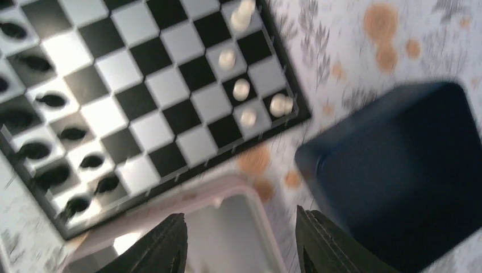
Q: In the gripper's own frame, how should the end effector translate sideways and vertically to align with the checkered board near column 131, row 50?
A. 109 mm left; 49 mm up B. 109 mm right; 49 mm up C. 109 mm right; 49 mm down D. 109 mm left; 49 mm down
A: A
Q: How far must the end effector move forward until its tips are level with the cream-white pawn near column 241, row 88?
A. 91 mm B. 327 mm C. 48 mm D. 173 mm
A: D
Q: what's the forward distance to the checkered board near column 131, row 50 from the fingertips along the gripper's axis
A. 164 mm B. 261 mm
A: A
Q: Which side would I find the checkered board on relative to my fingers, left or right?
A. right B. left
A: B
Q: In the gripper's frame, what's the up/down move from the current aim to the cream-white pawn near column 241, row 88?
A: 12 mm up.
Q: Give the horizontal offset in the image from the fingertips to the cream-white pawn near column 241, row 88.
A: 7 mm left.
